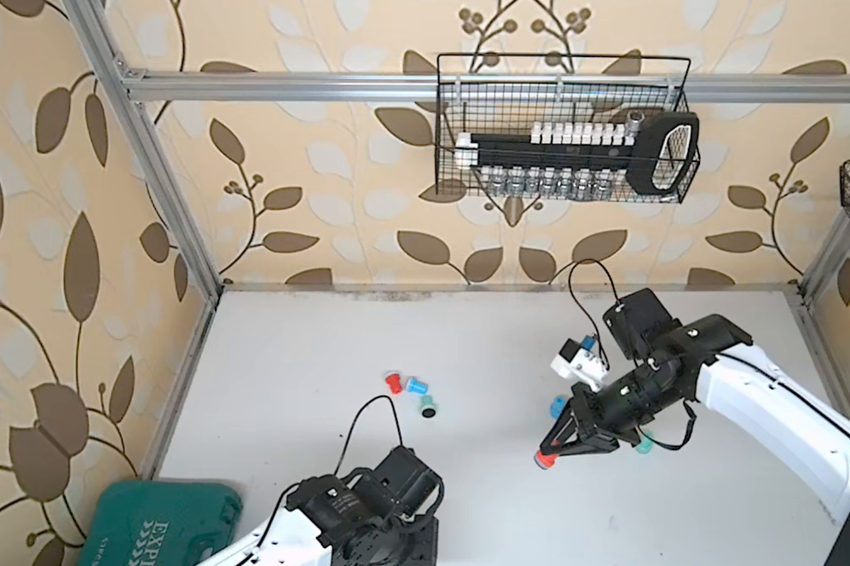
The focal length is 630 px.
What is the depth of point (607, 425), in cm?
72.5
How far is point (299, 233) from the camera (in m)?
1.17
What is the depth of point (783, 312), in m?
1.20
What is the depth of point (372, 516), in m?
0.58
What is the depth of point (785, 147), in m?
1.03
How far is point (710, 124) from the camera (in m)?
0.99
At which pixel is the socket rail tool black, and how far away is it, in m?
(653, 151), 0.846 m
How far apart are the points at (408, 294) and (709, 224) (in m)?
0.57
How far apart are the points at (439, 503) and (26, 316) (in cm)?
55.9
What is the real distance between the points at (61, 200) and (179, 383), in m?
0.41
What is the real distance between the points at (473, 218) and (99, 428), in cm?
68.9
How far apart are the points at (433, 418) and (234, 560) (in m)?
0.56
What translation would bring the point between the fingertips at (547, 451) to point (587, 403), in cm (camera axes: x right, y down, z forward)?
3.7, -6.7, -7.6
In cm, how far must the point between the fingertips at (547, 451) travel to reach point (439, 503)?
18.8
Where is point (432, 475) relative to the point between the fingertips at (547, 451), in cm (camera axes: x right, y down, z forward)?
-13.7, 0.2, -14.4
